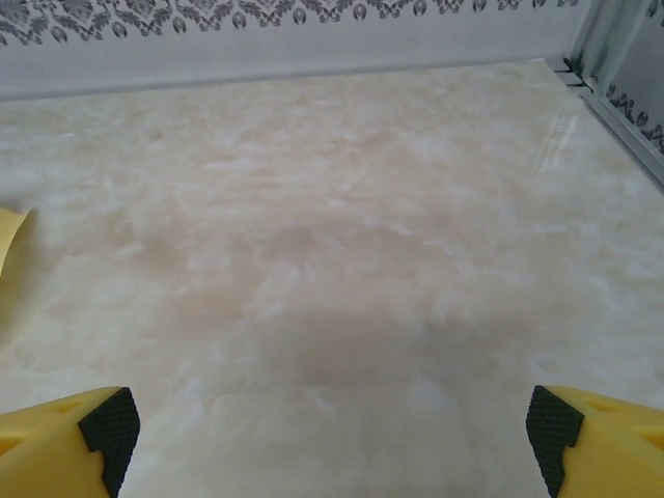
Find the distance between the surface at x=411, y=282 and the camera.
9.4 inches
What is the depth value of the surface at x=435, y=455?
7.0 inches
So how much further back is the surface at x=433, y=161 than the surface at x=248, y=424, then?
4.7 inches
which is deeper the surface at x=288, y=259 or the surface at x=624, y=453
the surface at x=288, y=259
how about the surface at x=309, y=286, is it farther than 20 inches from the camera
no
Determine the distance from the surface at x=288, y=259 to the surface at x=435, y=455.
5.3 inches
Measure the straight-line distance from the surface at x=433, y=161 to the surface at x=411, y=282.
4.6 inches
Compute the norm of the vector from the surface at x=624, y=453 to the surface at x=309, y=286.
7.3 inches
